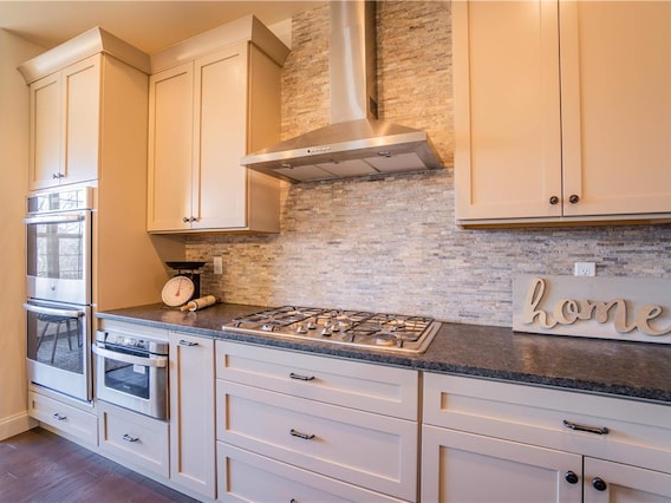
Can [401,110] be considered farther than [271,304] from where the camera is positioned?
No

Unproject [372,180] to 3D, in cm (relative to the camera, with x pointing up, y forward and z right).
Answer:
(43, 202, 23)

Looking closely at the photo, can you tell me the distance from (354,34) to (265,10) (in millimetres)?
754

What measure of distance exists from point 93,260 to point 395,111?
2.05m

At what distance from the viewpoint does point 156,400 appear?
180 centimetres

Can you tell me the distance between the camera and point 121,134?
226 cm

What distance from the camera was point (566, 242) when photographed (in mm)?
1600

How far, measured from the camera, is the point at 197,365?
1.71 metres

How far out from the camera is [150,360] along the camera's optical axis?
5.93 ft

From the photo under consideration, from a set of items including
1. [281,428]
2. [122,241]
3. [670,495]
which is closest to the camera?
[670,495]

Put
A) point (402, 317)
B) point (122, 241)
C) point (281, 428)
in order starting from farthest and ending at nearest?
point (122, 241)
point (402, 317)
point (281, 428)

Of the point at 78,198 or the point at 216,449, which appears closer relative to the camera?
the point at 216,449

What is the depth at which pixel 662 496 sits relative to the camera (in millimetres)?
956

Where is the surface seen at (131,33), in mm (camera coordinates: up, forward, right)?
(1574, 2462, -1470)

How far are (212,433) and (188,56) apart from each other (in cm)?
227

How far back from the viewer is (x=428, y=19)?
6.20ft

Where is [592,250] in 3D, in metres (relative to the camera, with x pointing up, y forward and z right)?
(0.00, 1.55, 1.20)

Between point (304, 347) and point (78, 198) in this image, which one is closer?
point (304, 347)

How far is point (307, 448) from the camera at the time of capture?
1.43 meters

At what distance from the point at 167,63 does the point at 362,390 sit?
242cm

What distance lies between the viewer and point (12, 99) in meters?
2.42

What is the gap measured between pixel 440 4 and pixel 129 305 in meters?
2.65

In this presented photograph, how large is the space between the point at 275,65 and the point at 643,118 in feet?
6.57
